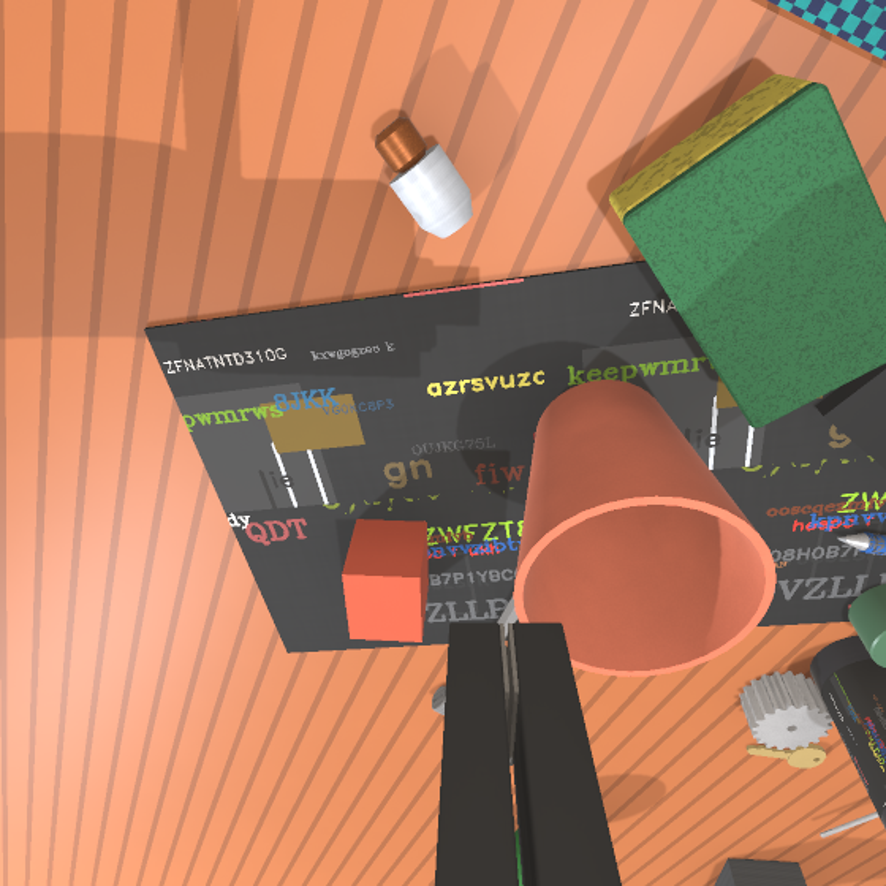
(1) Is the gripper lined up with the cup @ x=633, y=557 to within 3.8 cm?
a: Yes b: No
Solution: b
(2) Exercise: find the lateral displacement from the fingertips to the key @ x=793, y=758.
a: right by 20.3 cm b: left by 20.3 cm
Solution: a
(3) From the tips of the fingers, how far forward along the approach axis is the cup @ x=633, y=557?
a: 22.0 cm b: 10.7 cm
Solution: b
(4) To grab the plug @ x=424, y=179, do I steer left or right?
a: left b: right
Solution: a
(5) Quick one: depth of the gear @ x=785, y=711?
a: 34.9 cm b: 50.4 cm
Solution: a
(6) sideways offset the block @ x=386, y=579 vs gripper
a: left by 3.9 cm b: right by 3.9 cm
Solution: a
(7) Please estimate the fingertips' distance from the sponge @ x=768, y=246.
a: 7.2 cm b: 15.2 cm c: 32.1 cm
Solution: b
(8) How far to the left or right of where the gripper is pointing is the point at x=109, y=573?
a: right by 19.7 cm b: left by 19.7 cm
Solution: b
